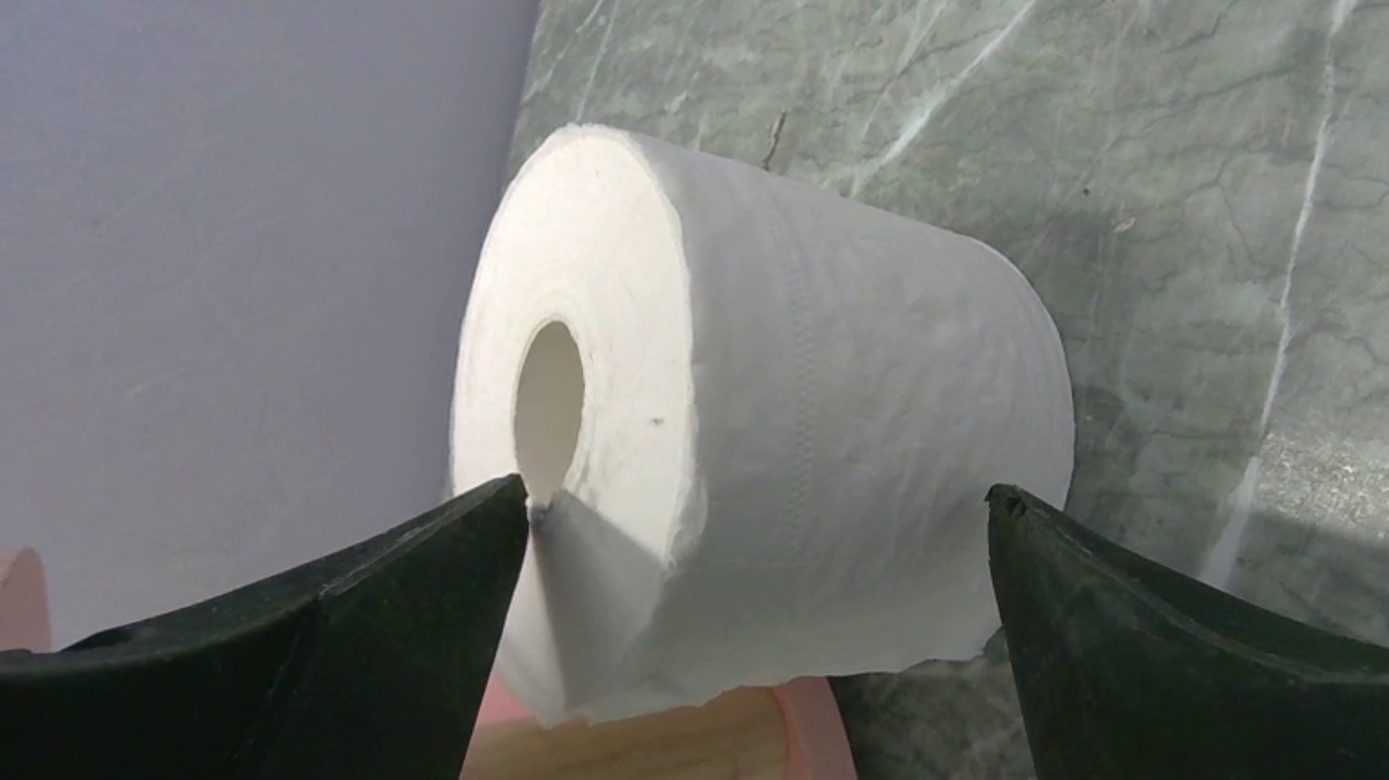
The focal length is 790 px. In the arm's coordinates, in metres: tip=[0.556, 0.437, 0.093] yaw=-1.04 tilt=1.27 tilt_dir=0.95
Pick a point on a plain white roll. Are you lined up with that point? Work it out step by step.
Plain white roll: at (759, 384)
Going straight down, the gripper lands at: (751, 496)
Gap right in the picture ≈ 0.027 m
Gap up in the picture ≈ 0.015 m
Picture right, in the arm's axes = (cos(yaw), sin(yaw)) = (cos(-1.04), sin(-1.04)) = (0.506, -0.862)
Picture up, in the arm's axes = (-sin(yaw), cos(yaw)) = (0.862, 0.506)
Move = gap right × picture right + gap up × picture up = 0.027 × (0.506, -0.862) + 0.015 × (0.862, 0.506) = (0.027, -0.016) m
Target = tip + move = (0.556, 0.437) + (0.027, -0.016) = (0.583, 0.421) m
Length of the move = √(0.027² + (-0.016)²) = 0.031 m
Lined up (within 0.02 m)? 0.031 ≥ 0.02, so no
